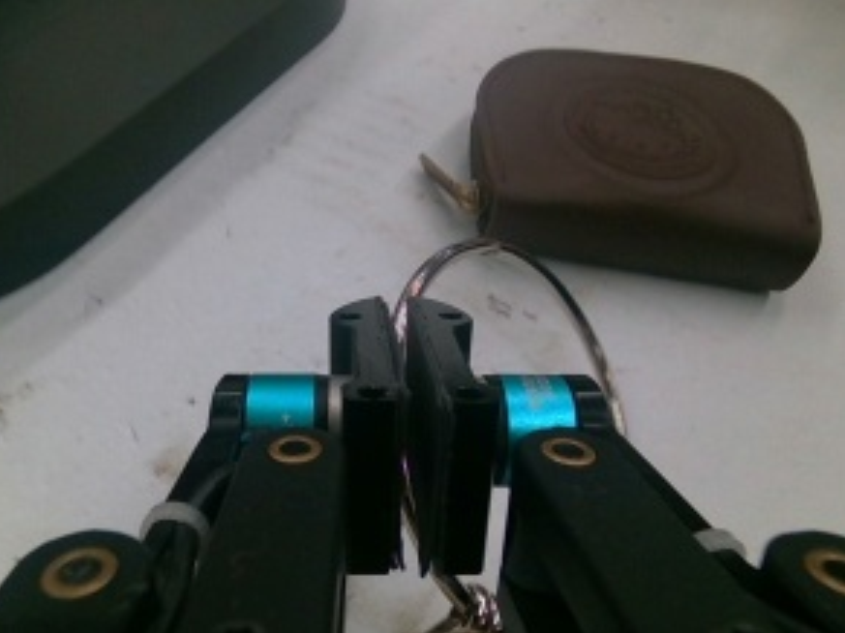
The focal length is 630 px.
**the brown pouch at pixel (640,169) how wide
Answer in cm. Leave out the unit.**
10.5

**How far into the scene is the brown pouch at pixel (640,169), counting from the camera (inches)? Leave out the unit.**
7.5

